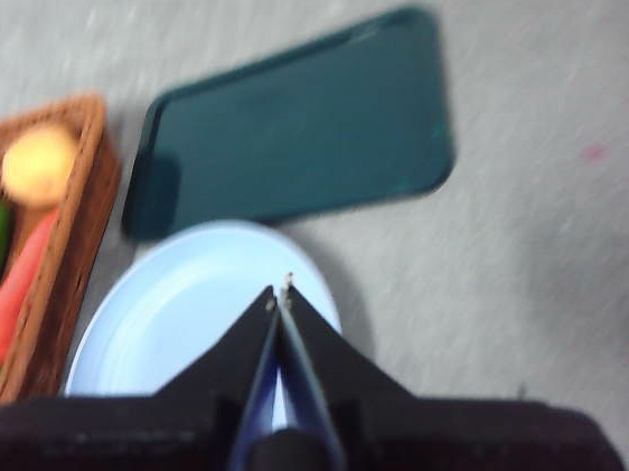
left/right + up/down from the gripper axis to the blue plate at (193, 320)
left 6.1cm, down 13.2cm
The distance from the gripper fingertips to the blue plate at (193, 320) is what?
24.1cm
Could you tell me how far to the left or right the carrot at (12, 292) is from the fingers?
left 20.3cm
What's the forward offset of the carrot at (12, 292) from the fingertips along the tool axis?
23.0cm
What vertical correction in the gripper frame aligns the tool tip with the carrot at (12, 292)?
down 13.2cm
